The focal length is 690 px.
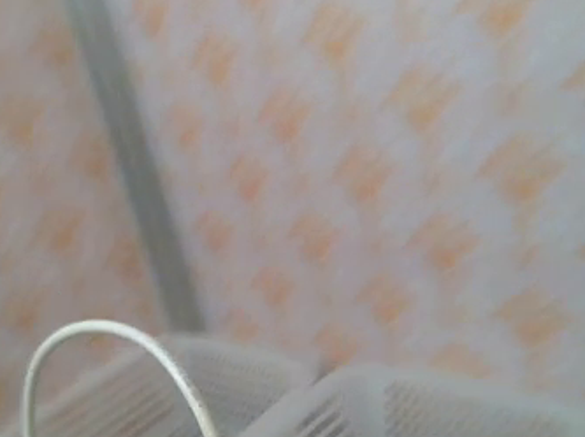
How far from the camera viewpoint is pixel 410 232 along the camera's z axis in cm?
61.2

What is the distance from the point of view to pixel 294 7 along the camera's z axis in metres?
0.605

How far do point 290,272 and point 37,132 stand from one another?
0.305m

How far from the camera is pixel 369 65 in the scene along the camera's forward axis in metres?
0.579

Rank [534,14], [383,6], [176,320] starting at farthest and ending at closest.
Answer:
[176,320] > [383,6] > [534,14]

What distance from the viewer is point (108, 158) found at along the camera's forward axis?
2.570 ft

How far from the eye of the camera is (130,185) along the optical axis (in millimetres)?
794

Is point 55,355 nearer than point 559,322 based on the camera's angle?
No

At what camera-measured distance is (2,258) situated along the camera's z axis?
0.685 metres

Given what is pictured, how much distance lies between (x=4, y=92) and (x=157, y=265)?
0.262 metres

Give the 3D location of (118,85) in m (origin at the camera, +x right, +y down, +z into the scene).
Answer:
(-0.193, -0.147, 0.764)

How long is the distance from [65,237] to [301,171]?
0.276 meters

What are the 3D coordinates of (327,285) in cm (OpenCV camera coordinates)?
(3.5, 6.8, 70.0)

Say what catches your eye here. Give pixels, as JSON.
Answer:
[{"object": "cream-white cable", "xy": [106, 327]}]

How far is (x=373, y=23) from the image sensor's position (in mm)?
563

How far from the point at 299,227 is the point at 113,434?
326 mm

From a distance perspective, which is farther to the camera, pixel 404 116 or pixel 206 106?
pixel 206 106

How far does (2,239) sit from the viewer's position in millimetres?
685
